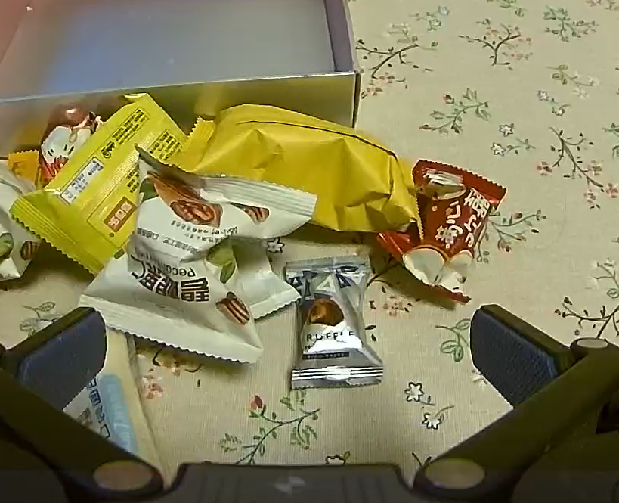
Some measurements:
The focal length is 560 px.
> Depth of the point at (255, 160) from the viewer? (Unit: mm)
Close to 231 mm.
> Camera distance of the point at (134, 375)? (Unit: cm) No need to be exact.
The camera is 22 cm from the point at (134, 375).
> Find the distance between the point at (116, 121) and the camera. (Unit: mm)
That's 243 mm.
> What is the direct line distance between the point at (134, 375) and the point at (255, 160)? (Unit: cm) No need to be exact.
Close to 10 cm.
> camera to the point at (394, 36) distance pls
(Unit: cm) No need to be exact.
The camera is 37 cm from the point at (394, 36).
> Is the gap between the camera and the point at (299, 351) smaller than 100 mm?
No
